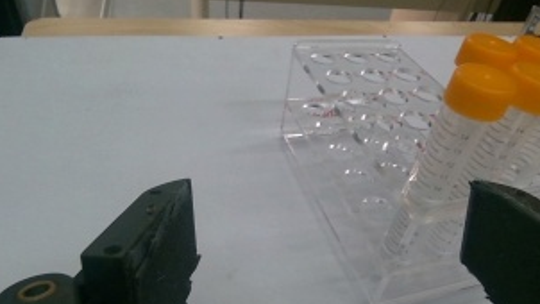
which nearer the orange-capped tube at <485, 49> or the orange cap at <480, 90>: the orange cap
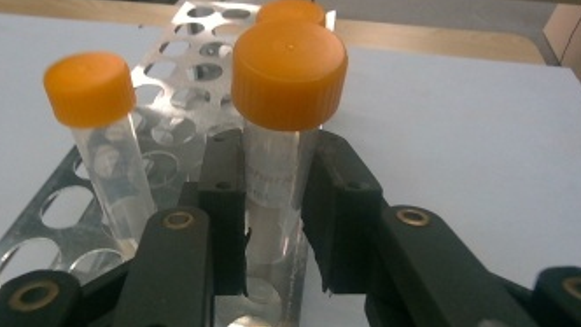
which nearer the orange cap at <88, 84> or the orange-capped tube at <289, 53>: the orange-capped tube
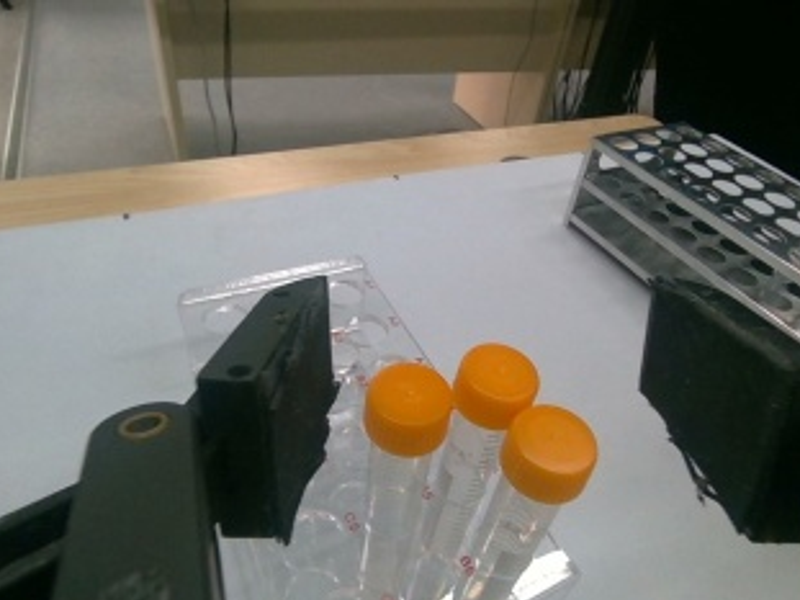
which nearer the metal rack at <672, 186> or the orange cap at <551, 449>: the orange cap
